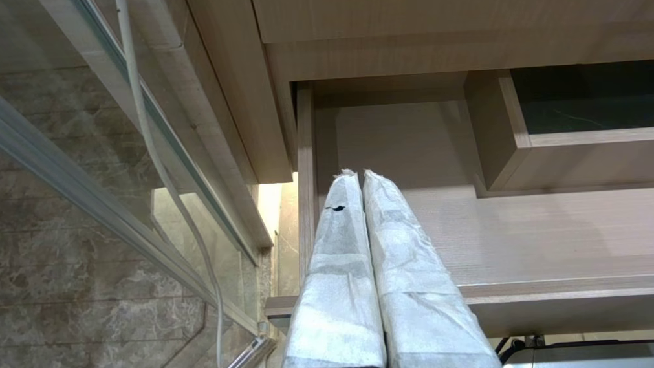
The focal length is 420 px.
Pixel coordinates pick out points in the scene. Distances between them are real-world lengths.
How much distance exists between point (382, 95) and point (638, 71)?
42.6 cm

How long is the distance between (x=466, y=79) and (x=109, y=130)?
0.50m

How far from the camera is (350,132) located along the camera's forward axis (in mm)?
614

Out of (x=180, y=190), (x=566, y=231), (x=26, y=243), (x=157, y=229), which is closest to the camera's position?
(x=157, y=229)

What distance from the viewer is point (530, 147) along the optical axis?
18.58 inches

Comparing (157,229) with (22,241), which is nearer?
(157,229)

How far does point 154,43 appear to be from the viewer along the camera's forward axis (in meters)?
0.33

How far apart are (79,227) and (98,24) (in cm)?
64.1

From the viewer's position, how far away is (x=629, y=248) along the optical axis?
1.726 feet

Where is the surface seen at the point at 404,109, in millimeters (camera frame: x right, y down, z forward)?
(115, -110, 627)

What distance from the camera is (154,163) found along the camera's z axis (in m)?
0.31

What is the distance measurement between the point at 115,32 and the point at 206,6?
0.10 metres

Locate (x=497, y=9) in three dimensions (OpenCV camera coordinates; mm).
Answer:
(151, -155, 376)

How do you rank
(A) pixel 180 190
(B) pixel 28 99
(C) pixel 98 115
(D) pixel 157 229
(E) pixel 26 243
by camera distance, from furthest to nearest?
(E) pixel 26 243, (A) pixel 180 190, (D) pixel 157 229, (C) pixel 98 115, (B) pixel 28 99

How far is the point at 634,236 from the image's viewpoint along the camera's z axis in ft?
1.75

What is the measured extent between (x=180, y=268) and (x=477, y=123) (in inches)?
17.08

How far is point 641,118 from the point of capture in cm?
62.4

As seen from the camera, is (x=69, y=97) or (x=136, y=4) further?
(x=136, y=4)

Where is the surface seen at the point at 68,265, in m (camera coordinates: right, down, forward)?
(-0.482, 0.152, 0.754)

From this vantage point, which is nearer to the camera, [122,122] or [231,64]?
[122,122]

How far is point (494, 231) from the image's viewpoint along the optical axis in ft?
1.76

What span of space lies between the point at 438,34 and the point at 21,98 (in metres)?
0.34

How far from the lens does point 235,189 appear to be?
55.9cm
